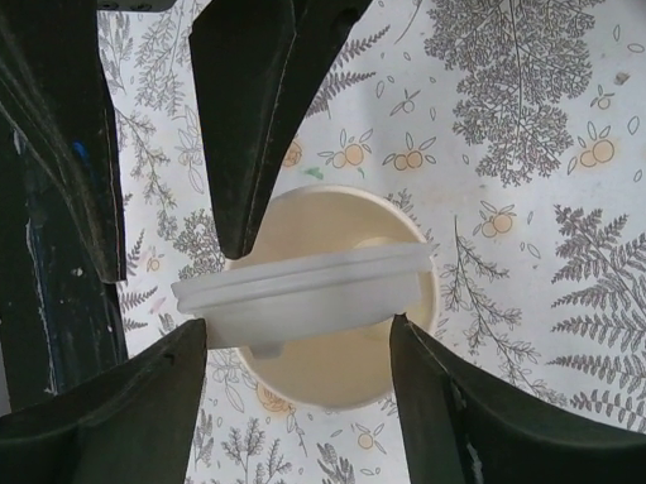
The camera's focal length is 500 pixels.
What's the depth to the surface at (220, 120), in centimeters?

Roughly 14.9 cm from the viewpoint.

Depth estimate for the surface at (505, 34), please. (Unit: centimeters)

Maybe 28.0 cm.

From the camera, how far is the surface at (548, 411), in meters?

Roughly 0.082 m from the viewpoint.

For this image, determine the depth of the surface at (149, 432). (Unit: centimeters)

The camera is 9.2 cm from the surface at (149, 432).

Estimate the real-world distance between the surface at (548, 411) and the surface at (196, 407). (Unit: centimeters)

Straight line: 8.9 cm.

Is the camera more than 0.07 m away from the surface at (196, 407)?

Yes

